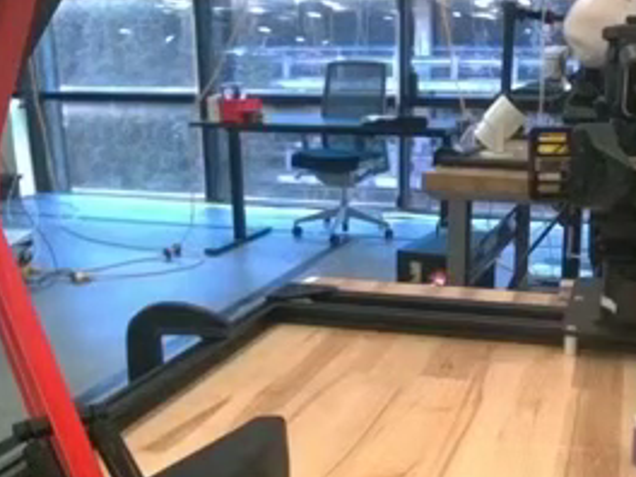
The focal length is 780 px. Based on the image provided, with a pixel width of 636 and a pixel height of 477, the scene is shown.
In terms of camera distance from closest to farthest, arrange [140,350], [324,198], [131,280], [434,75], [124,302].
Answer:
[140,350] → [124,302] → [131,280] → [434,75] → [324,198]

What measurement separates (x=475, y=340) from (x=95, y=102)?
4.83 m

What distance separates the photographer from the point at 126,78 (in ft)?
16.87

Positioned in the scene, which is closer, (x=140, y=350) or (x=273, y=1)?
(x=140, y=350)

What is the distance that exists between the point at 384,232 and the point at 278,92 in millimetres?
1092

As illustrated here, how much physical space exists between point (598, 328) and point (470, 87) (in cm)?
386.9

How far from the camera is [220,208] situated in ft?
16.51

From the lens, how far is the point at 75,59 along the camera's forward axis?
525.7 cm

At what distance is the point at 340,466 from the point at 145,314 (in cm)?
31.3

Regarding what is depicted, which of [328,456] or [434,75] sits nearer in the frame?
[328,456]

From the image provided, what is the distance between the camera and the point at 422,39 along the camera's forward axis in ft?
14.70

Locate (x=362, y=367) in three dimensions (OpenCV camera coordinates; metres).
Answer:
(0.042, 0.118, 0.708)

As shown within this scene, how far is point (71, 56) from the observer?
526.9cm

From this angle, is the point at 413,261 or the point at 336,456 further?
the point at 413,261

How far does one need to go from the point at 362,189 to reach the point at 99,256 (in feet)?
4.83

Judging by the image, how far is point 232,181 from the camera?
16.175 feet

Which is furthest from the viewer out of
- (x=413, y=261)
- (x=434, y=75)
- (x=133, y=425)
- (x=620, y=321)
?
(x=434, y=75)

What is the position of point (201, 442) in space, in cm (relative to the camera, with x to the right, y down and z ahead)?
(-8.3, 14.8, 57.3)

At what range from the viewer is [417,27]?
4.48 meters

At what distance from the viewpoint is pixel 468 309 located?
0.82 metres

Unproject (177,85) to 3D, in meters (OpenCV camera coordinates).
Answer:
(-0.828, -0.919, 5.027)

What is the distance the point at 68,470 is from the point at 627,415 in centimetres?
44.6

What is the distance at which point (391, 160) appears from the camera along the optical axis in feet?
14.71
